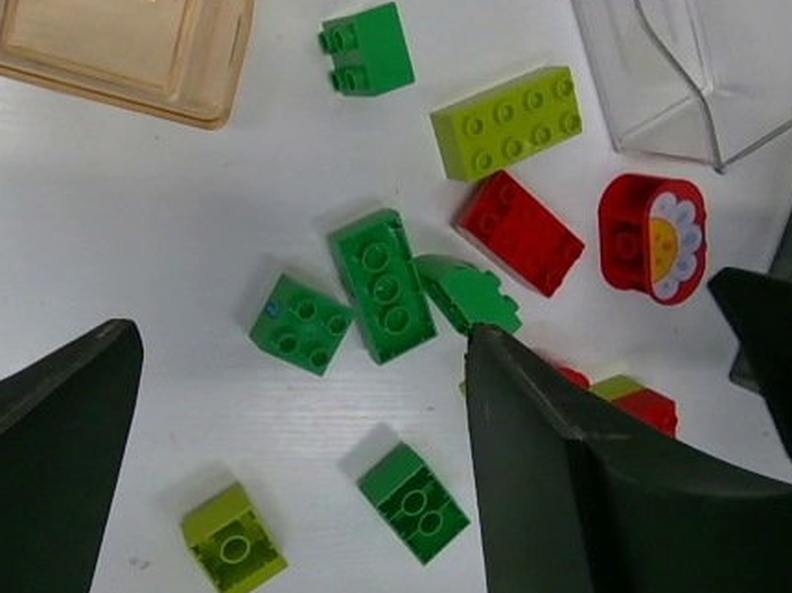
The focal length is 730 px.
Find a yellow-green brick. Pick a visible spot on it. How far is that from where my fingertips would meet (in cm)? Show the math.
Where the fingertips would meet: at (287, 340), depth ≈ 14.9 cm
Yellow-green brick: at (520, 118), depth ≈ 31.6 cm
Ahead = object depth - fingertip depth = 31.6 - 14.9 = 16.7 cm
Right of the fingertips ≈ 9.5 cm
Down from the fingertips ≈ -7.8 cm
Straight-line distance = √(ahead² + right² + down²) = √(16.7² + 9.5² + (-7.8)²) = 20.7 cm
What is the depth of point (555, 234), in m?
0.336
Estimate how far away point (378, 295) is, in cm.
32.1
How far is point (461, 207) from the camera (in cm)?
33.7
